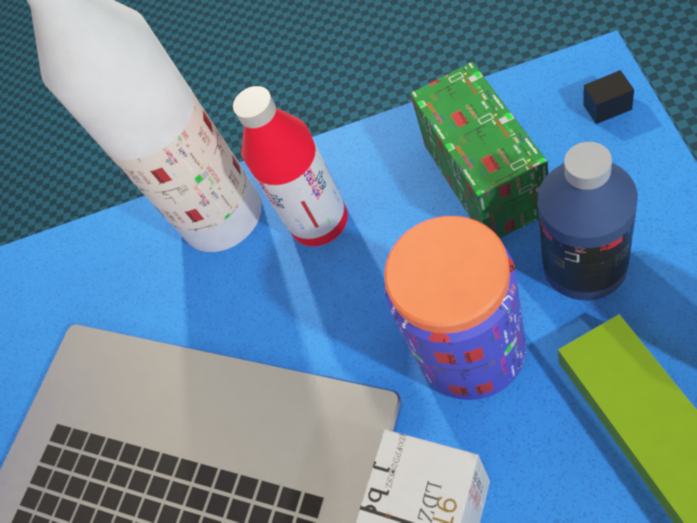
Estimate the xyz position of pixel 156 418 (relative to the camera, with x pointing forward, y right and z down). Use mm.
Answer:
(635, -167, 136)

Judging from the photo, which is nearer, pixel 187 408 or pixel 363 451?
pixel 363 451

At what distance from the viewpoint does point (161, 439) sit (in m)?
0.624

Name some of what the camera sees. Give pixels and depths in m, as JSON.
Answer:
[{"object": "block", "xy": [608, 97], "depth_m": 0.651}, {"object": "bottle", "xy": [289, 169], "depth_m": 0.590}, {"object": "box", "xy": [481, 150], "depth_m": 0.597}]

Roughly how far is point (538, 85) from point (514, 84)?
0.94 inches

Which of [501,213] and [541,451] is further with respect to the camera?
[501,213]

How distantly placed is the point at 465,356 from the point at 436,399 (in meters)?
0.106

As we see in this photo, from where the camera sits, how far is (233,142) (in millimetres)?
2062

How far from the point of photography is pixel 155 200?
0.646 meters

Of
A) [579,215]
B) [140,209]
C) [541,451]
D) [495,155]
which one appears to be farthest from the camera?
[140,209]

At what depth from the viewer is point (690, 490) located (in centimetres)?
48.5

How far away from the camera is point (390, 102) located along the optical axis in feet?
6.497

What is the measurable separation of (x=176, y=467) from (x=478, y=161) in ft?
1.162

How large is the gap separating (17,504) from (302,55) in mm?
1736

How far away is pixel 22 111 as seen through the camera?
2372 mm

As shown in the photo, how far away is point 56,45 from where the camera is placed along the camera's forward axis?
19.87 inches

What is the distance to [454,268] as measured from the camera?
0.477 metres

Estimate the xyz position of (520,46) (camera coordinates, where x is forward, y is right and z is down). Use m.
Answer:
(1.954, 0.460, -0.574)
